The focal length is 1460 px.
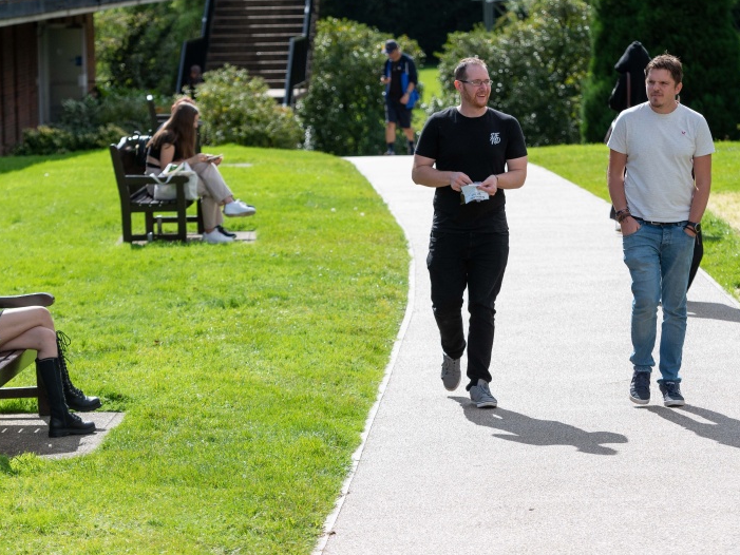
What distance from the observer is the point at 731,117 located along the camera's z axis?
23.2 m

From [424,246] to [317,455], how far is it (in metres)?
6.60

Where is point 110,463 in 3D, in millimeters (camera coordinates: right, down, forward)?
(-1193, 856, 6711)

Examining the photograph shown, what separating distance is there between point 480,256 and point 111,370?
2.32 m

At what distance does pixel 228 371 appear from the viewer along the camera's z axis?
8.48 metres

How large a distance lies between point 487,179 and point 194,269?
189 inches

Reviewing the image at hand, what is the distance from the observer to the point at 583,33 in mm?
29452

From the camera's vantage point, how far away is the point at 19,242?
1343cm

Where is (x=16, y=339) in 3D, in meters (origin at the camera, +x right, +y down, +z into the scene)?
(-1.79, 0.31, 7.38)

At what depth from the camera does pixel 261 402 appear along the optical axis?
778 centimetres

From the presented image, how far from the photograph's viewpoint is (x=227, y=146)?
75.3 ft

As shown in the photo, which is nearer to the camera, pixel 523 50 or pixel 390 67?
pixel 390 67

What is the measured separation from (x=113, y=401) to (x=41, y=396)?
48 cm

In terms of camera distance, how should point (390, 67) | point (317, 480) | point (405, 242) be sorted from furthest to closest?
point (390, 67) > point (405, 242) > point (317, 480)

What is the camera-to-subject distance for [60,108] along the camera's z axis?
31.4 metres

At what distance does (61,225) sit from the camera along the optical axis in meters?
14.4

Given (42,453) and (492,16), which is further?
(492,16)

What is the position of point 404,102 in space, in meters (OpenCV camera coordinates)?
(0.53, -2.67, 22.23)

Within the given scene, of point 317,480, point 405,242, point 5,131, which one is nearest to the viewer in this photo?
point 317,480

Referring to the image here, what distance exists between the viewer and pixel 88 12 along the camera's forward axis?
29010 mm

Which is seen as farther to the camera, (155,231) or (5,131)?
(5,131)

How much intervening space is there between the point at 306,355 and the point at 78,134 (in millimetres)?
17379

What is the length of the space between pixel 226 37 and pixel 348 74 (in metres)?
5.16
